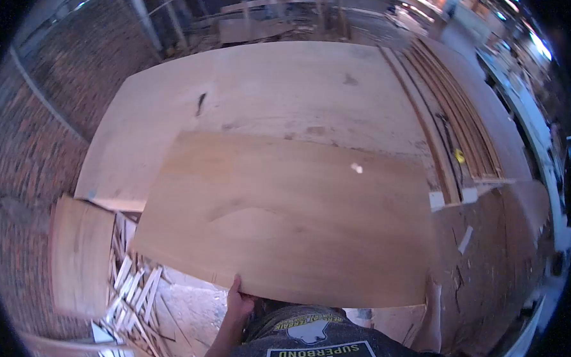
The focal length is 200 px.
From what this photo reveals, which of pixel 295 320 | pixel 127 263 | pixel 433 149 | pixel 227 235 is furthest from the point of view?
pixel 127 263

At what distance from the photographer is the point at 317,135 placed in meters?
0.835

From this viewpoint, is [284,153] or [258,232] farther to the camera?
[284,153]

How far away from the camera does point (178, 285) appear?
124.1 cm

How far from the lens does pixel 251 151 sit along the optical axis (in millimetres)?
801

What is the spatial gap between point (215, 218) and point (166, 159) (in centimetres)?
40.2

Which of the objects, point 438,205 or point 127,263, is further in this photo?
point 127,263

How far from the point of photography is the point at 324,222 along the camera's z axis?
63.3 centimetres

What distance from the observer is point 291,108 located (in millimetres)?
908

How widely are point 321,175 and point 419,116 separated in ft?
2.348

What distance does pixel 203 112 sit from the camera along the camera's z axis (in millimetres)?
923

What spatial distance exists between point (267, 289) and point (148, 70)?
4.837 ft

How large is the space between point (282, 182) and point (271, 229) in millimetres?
179

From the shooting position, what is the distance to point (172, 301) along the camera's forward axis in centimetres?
115.4

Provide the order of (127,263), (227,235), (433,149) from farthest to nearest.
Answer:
(127,263) > (433,149) > (227,235)

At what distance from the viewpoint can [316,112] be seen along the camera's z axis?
2.918 feet

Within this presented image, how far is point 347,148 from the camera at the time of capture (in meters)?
0.794

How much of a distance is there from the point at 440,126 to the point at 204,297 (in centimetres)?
196.1

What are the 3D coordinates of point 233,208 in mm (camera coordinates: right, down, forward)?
(-182, 106, 674)

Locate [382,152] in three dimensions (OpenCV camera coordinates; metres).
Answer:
(0.427, -0.116, 0.785)

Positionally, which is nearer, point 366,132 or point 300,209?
point 300,209

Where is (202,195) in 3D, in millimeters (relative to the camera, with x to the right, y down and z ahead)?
(-311, 62, 695)

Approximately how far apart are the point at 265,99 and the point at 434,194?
0.918m
